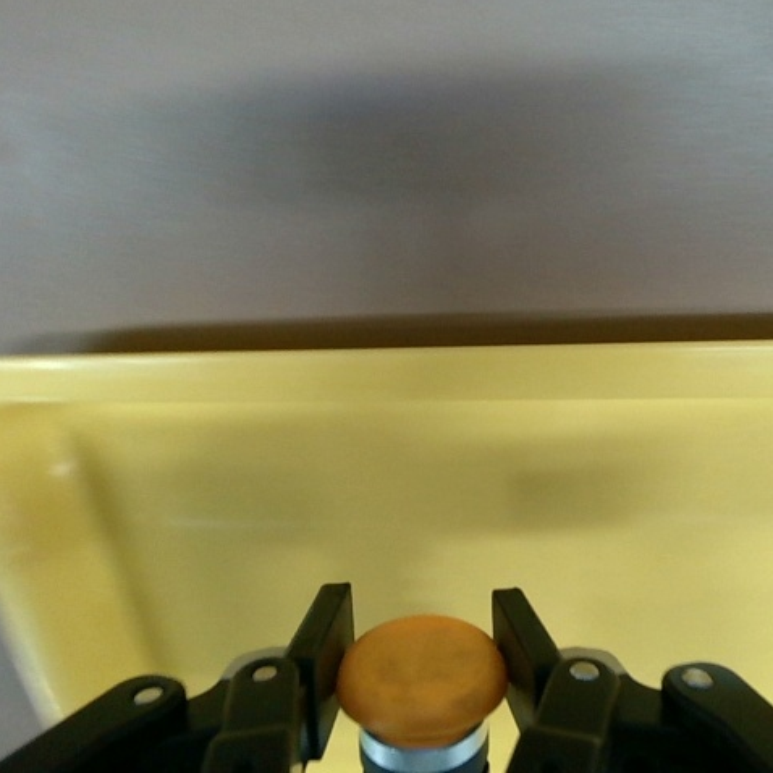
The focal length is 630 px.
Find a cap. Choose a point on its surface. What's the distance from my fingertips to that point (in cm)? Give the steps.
Where the fingertips would meet: at (425, 615), depth: about 16.4 cm
Cap: at (422, 676), depth: about 12.7 cm
Forward = object depth - fingertip depth = 12.7 - 16.4 = -3.7 cm
Right of the fingertips: about 0.2 cm
Down from the fingertips: about -0.1 cm
Distance = sqrt(forward^2 + right^2 + down^2) = sqrt((-3.7)^2 + 0.2^2 + (-0.1)^2) = 3.7 cm
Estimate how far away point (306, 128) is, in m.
0.169
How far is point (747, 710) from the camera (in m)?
0.101
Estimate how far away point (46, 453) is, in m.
0.215
